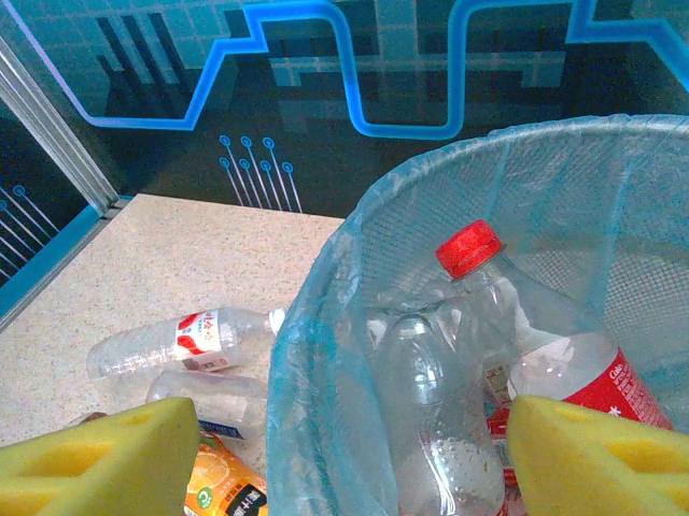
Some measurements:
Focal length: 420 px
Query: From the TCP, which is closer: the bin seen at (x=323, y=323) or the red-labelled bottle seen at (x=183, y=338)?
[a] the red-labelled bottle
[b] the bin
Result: [b] the bin
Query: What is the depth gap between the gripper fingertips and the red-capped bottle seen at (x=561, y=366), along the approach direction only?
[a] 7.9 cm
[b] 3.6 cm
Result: [a] 7.9 cm
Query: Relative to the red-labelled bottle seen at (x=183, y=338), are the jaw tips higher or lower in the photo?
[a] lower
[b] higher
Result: [a] lower
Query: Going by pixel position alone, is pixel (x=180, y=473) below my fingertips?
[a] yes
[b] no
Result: [a] yes
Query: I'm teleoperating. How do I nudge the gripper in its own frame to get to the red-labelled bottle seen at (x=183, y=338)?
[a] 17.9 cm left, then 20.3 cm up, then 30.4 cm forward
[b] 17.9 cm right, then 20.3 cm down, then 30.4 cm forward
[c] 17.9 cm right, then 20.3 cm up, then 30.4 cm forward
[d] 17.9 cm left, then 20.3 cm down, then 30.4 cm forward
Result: [d] 17.9 cm left, then 20.3 cm down, then 30.4 cm forward
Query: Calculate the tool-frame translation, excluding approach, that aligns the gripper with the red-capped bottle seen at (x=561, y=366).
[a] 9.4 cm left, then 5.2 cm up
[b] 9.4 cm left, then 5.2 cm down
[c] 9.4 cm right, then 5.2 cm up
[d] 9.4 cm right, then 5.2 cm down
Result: [d] 9.4 cm right, then 5.2 cm down
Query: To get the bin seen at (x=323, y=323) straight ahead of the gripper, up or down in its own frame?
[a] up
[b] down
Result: [b] down
